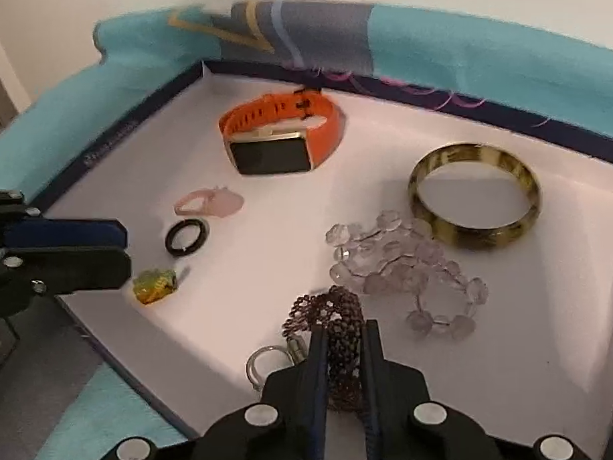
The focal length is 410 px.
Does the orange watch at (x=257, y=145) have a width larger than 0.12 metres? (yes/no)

No

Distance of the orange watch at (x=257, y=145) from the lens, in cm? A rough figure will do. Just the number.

20

